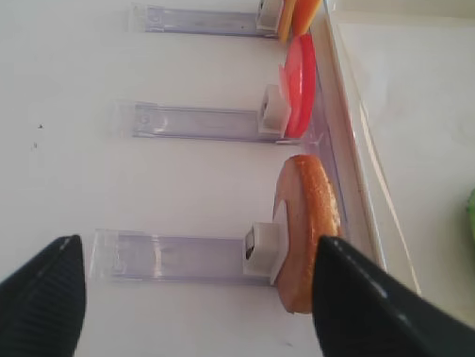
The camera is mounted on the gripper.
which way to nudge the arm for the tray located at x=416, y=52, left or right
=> right
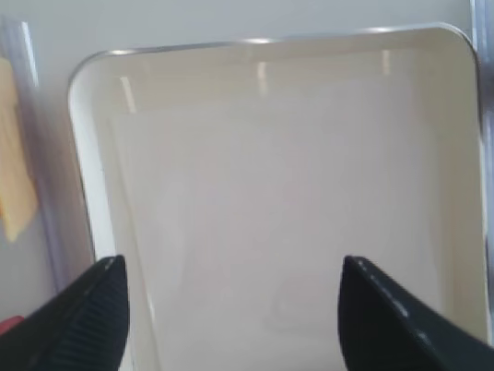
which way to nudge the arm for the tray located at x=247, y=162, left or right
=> right
